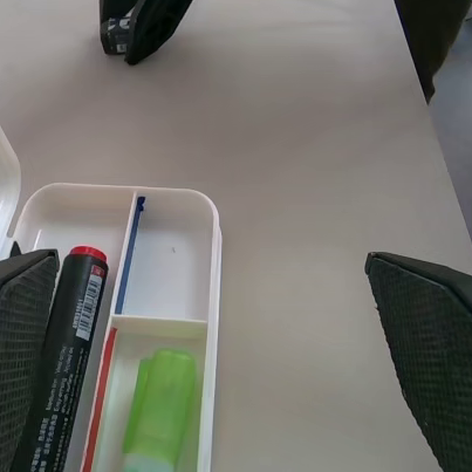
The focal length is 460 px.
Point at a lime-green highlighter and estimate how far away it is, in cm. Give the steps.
Location: (152, 416)
Edges: (128, 425), (184, 438)
Size in pixels = √((184 − 128)² + (438 − 425)²) = 57 px
Actual size ≈ 1.9 cm
Distance = focal length × actual size / size in pixels = 460 × 1.9 / 57 = 15.3 cm
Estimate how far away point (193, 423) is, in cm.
16.5
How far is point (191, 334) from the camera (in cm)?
18.0
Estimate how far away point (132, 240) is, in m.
0.20
